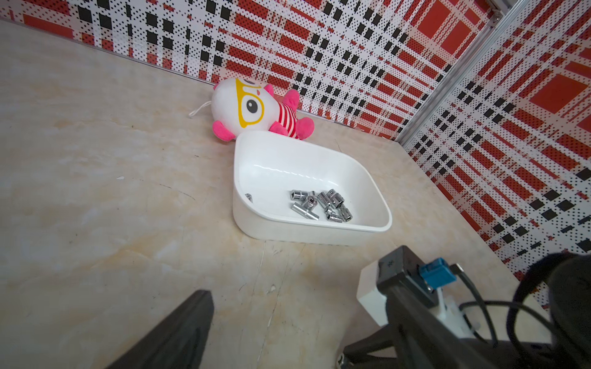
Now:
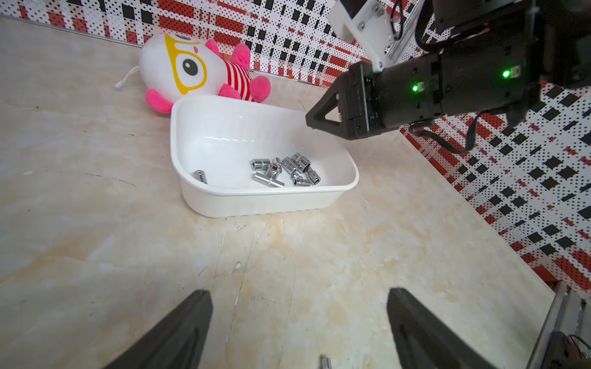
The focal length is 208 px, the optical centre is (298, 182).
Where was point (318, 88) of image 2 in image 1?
[352, 130]
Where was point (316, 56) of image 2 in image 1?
[353, 102]
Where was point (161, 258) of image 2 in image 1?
[210, 268]
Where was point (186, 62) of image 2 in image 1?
[249, 102]
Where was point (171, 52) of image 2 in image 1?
[239, 93]
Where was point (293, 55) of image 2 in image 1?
[332, 100]
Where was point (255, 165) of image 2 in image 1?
[294, 196]
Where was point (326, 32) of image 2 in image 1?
[365, 83]
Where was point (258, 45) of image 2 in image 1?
[303, 89]
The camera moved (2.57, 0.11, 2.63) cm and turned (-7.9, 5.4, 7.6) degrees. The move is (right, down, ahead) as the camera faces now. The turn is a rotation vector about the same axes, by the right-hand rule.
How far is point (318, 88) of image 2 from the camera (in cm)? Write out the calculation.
Same point in image 1: (352, 130)
Lens distortion: small, but non-square pixels can throw off triangulation
Estimated depth ≈ 66.4 cm
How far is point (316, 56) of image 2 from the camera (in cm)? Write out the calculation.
Same point in image 1: (353, 102)
Lens distortion: small, but non-square pixels can throw off triangulation
Estimated depth ≈ 67.6 cm
